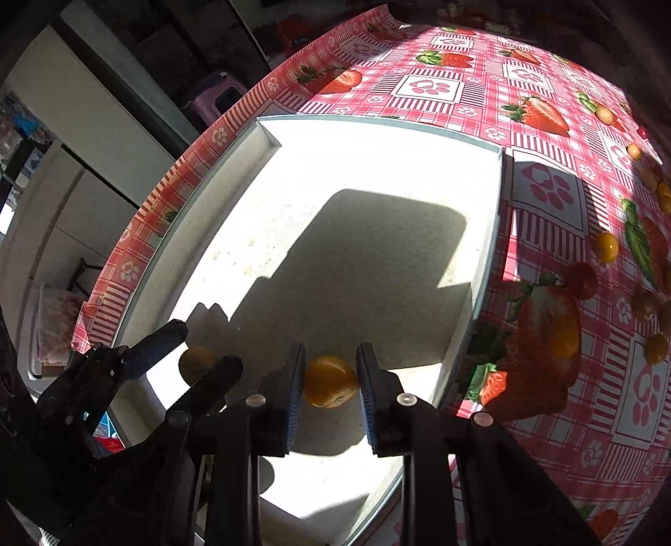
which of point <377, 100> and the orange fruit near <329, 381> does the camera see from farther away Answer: point <377, 100>
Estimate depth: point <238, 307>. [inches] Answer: 6.4
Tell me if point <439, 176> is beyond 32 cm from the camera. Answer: no
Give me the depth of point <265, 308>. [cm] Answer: 15.5
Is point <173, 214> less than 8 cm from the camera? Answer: no
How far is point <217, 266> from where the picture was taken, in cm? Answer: 18.2
